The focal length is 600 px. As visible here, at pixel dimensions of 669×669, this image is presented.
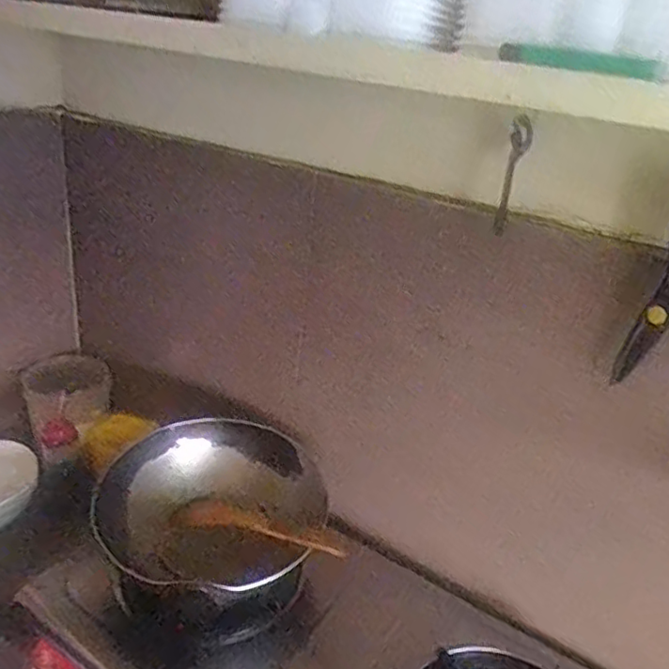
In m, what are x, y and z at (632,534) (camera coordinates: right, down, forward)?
(0.361, 0.241, 0.726)

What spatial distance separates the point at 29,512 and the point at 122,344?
0.32m

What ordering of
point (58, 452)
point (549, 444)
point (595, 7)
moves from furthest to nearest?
point (58, 452) > point (549, 444) > point (595, 7)

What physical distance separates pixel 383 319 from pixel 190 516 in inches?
15.10

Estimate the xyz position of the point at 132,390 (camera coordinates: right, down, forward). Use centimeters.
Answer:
(-38.5, 10.7, 114.9)

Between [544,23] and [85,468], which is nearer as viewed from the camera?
[544,23]

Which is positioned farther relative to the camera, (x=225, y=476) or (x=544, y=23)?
(x=225, y=476)

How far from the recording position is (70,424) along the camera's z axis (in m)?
1.00

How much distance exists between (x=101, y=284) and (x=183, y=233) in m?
0.16

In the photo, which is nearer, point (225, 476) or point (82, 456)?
point (225, 476)

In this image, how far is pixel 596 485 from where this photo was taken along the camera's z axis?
2.495ft

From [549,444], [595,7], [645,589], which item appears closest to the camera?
[595,7]

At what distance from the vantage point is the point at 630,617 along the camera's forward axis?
0.72 meters

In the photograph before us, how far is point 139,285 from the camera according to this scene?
3.388ft

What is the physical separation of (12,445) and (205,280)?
43.7 centimetres

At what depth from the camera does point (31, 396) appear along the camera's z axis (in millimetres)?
1103

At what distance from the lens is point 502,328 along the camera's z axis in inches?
30.07

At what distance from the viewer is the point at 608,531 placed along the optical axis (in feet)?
2.46

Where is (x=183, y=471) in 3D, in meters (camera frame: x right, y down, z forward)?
(-0.216, 0.196, 0.860)

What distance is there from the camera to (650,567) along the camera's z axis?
709 millimetres

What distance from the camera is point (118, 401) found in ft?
3.75

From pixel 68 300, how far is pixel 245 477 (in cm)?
41.5

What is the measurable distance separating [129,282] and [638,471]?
0.81 metres
